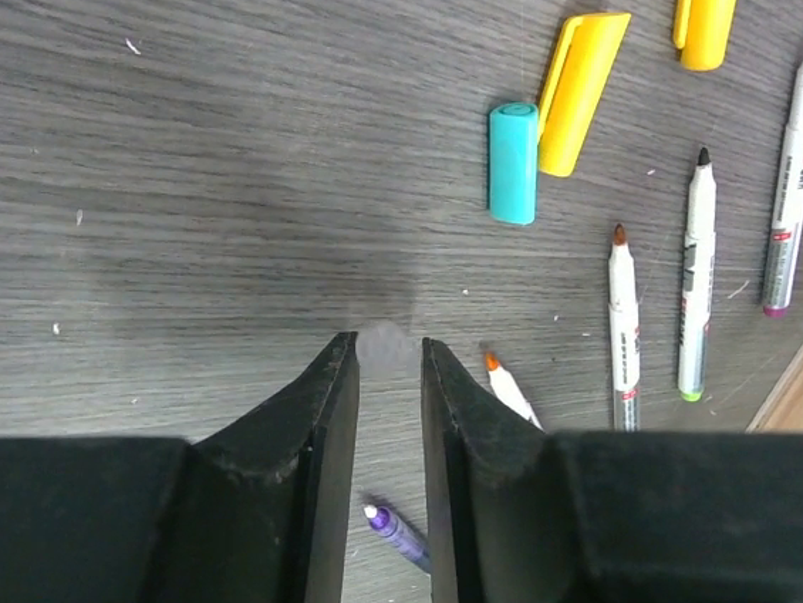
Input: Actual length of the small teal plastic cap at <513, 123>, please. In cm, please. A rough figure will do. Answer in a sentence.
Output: At full length, the small teal plastic cap at <513, 123> measures close to 3cm.
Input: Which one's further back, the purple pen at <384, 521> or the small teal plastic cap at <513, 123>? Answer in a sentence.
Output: Of the purple pen at <384, 521> and the small teal plastic cap at <513, 123>, the more remote from the camera is the purple pen.
